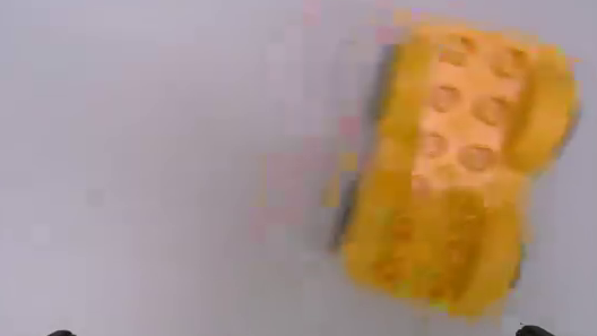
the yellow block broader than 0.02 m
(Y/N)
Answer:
Y.
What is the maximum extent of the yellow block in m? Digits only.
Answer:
0.082
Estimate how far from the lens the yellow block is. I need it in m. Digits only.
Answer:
0.127
